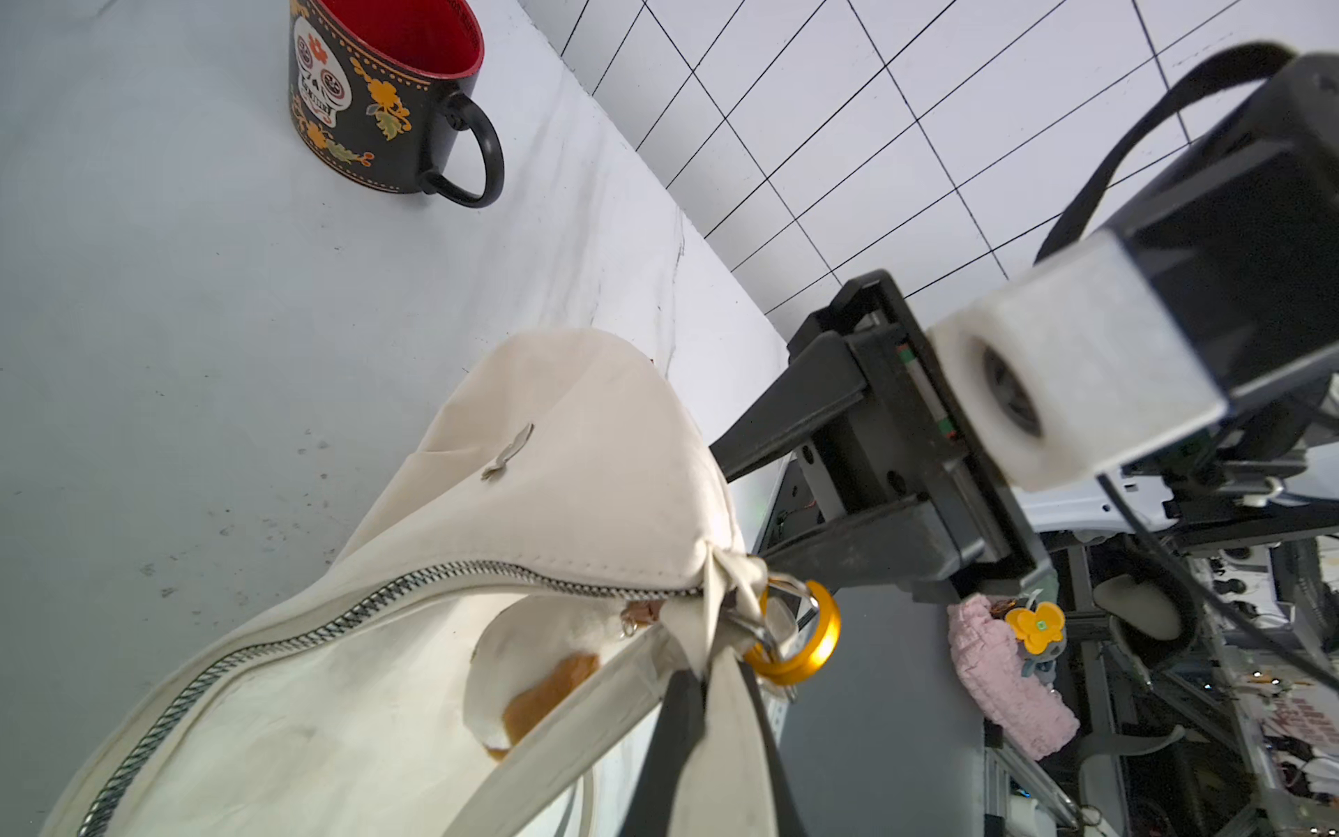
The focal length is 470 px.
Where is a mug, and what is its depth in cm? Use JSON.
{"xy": [383, 62], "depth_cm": 27.0}
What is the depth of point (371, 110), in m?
0.294
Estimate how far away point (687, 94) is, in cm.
56.1
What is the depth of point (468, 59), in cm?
32.3
